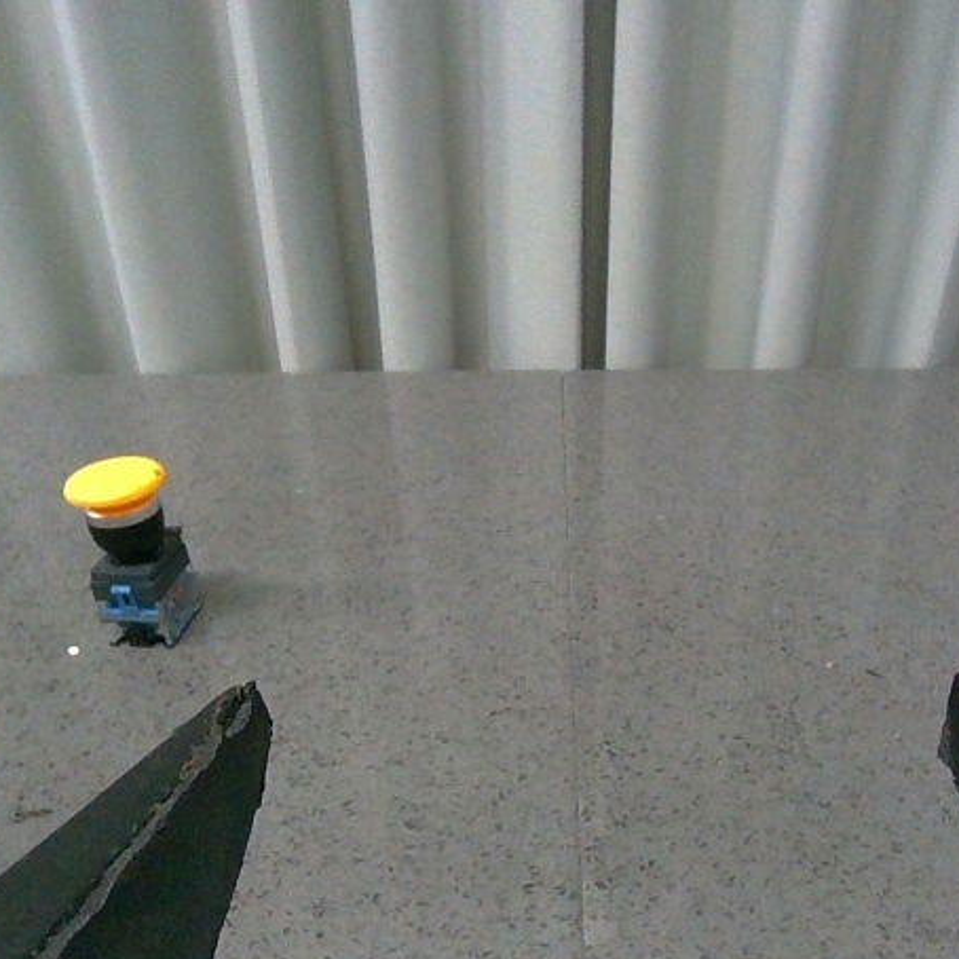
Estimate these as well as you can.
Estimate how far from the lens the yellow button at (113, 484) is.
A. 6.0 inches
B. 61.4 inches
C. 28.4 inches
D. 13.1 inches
D. 13.1 inches
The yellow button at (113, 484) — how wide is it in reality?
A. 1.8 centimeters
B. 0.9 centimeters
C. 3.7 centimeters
C. 3.7 centimeters
